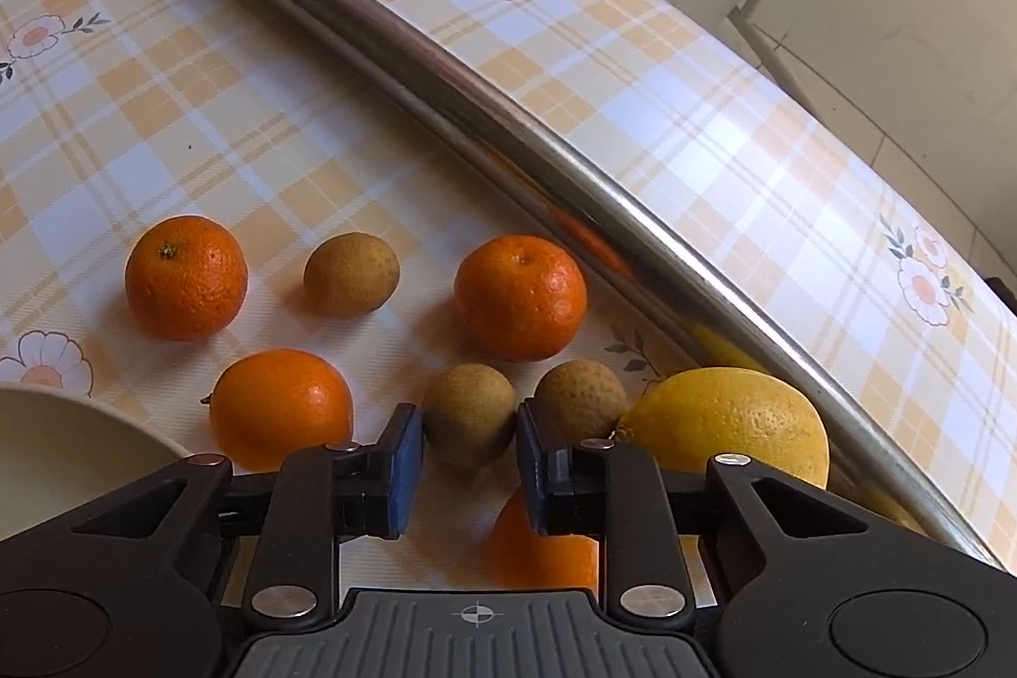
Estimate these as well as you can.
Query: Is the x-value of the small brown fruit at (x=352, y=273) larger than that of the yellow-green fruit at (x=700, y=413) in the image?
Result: no
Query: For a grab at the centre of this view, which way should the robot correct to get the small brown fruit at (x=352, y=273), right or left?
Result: left
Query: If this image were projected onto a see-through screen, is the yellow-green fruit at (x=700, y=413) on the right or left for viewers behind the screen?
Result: left
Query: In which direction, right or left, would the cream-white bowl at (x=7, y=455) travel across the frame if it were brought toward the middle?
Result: right
